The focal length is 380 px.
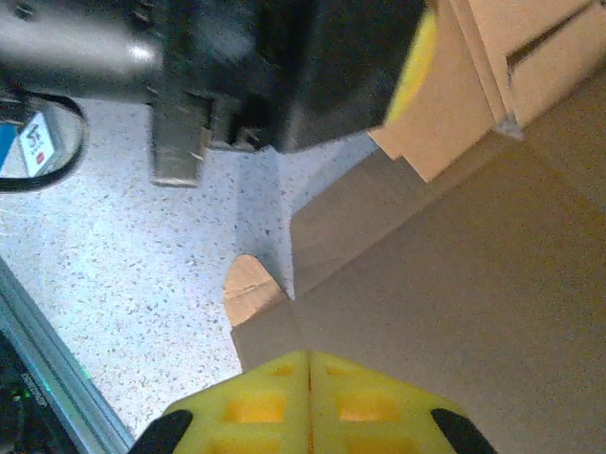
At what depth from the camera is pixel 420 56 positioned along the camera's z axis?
0.112m

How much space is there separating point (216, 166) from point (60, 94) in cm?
19.2

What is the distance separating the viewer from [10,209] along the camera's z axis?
42.8 centimetres

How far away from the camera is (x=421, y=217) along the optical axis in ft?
0.689

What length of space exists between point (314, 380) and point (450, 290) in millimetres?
145

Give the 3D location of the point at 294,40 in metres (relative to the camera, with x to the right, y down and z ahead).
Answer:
(-0.002, -0.049, 0.098)

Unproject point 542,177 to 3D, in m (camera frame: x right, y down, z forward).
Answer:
(0.120, -0.025, 0.185)

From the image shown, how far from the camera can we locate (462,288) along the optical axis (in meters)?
0.195

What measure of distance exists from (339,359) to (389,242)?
0.141 meters

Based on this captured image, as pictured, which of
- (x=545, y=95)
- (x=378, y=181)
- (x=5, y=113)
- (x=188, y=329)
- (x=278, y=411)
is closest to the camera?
(x=278, y=411)

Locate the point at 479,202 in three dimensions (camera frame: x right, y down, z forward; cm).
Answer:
(9.3, -1.3, 19.7)

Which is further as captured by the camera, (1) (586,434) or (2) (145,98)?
(1) (586,434)

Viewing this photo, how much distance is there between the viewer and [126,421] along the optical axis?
0.292m

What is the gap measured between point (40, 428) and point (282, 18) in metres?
0.399

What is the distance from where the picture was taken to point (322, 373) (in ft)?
0.251

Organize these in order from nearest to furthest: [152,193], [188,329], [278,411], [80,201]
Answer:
[278,411] → [188,329] → [152,193] → [80,201]

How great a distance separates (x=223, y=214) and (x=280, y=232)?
53 mm

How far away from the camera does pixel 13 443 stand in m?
0.318

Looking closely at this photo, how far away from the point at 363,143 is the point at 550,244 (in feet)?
0.379

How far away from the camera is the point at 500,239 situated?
0.623 ft

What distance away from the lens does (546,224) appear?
18.1 cm

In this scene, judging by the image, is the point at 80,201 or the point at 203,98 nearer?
the point at 203,98

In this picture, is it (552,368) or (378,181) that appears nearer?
(552,368)
